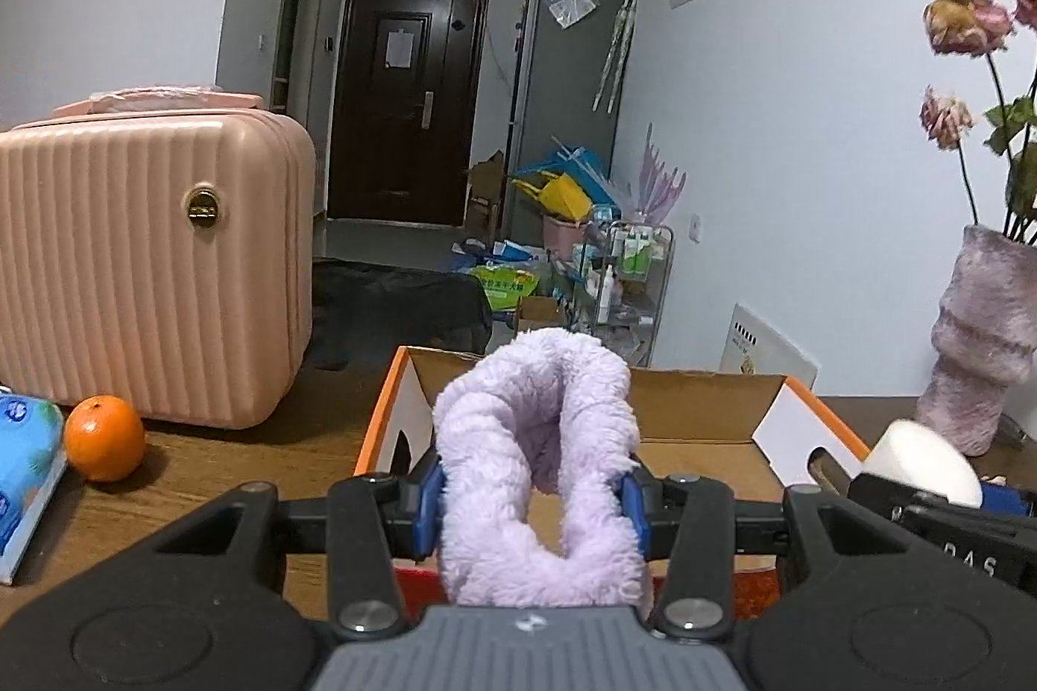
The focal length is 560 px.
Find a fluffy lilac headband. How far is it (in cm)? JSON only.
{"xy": [542, 416], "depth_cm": 14.9}
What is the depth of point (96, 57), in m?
1.859
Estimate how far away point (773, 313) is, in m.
1.290
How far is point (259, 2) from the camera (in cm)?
232.3
